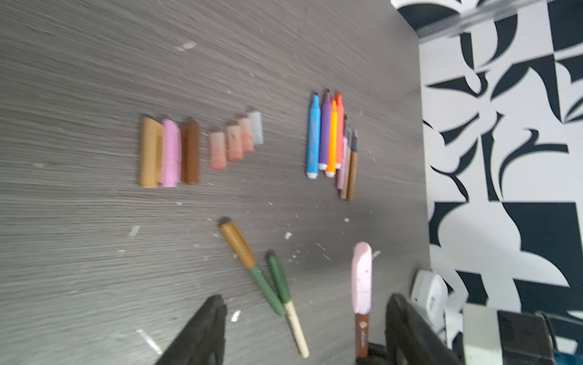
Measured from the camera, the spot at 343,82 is 49.8 centimeters away.
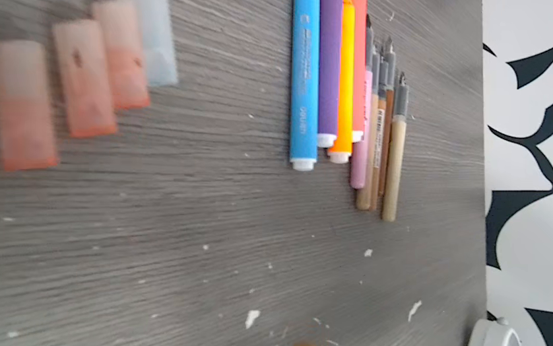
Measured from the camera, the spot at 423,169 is 44.3 centimeters away.
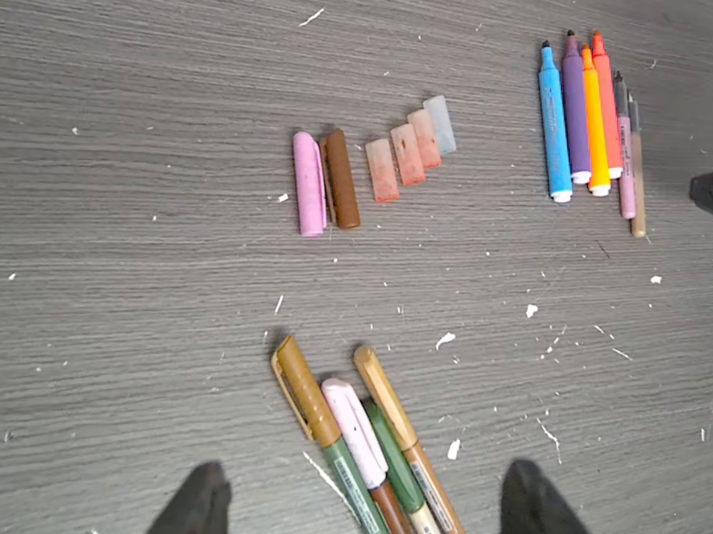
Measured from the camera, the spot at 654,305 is 47.3 centimeters away.
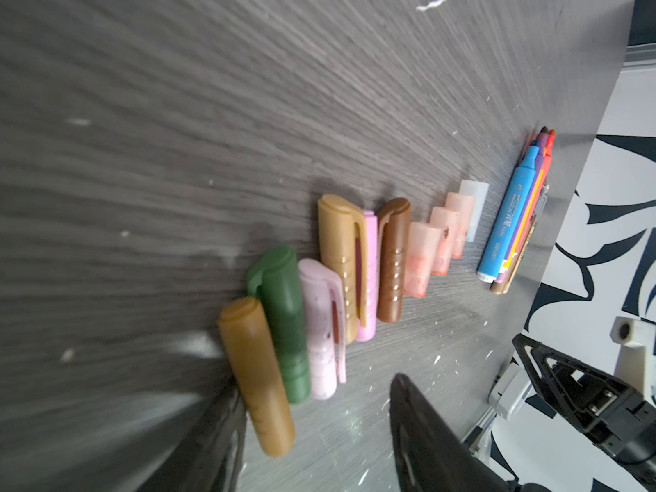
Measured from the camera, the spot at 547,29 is 20.6 centimeters away.
